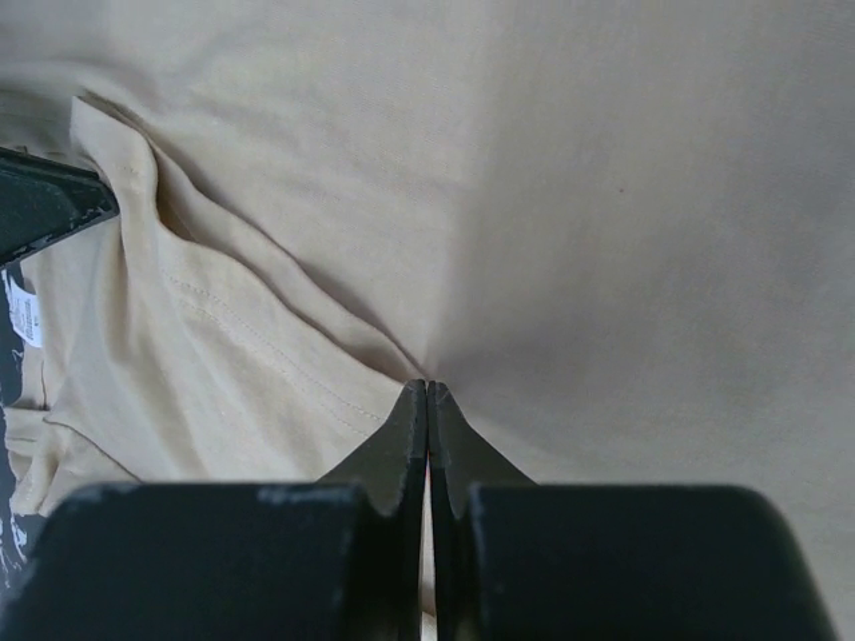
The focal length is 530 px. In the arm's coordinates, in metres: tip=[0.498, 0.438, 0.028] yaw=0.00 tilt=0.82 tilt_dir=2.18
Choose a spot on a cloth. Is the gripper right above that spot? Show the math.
Cloth: pixel (575, 212)
Spot straight below the gripper: (436, 388)
Error right in the picture: about 0.038 m
Error up in the picture: about 0.051 m
Picture right, in the arm's axes = (cos(yaw), sin(yaw)) = (cos(0.00), sin(0.00)) = (1.000, 0.000)
Picture up, in the arm's axes = (-sin(yaw), cos(yaw)) = (0.000, 1.000)
Move = error right * picture right + error up * picture up = 0.038 * (1.000, 0.000) + 0.051 * (0.000, 1.000) = (0.038, 0.051) m
Target = tip + move = (0.498, 0.438) + (0.038, 0.051) = (0.536, 0.489) m
Distance to move = sqrt(0.038^2 + 0.051^2) = 0.064 m
Lined up (within 0.02 m)? 0.064 >= 0.02, so no
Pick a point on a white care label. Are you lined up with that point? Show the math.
White care label: pixel (24, 314)
Spot straight below the gripper: (436, 388)
Error right in the picture: about -0.247 m
Error up in the picture: about -0.001 m
Picture right, in the arm's axes = (cos(yaw), sin(yaw)) = (cos(0.00), sin(0.00)) = (1.000, 0.000)
Picture up, in the arm's axes = (-sin(yaw), cos(yaw)) = (0.000, 1.000)
Move = error right * picture right + error up * picture up = -0.247 * (1.000, 0.000) + (-0.001) * (0.000, 1.000) = (-0.247, -0.001) m
Target = tip + move = (0.498, 0.438) + (-0.247, -0.001) = (0.251, 0.437) m
Distance to move = sqrt((-0.247)^2 + (-0.001)^2) = 0.247 m
Lined up (within 0.02 m)? 0.247 >= 0.02, so no
